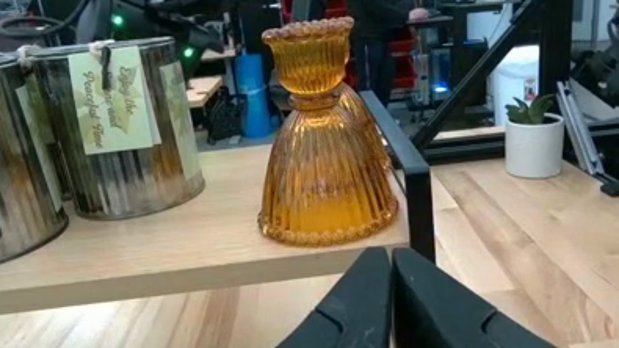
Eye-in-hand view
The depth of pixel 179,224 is 26.5 centimetres.
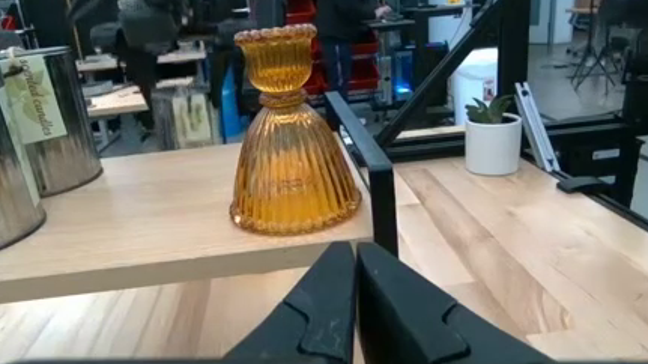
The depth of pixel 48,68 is 28.9 centimetres.
